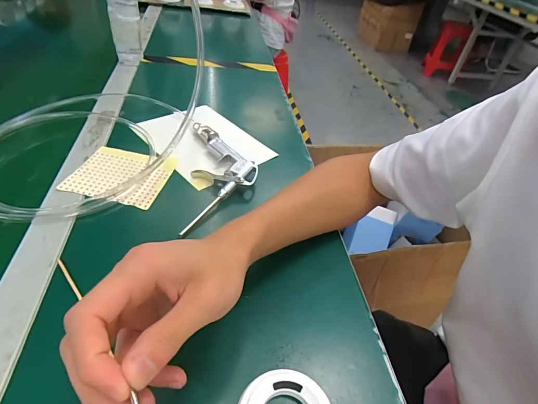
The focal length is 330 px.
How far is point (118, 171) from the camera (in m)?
0.427
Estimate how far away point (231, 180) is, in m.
0.432
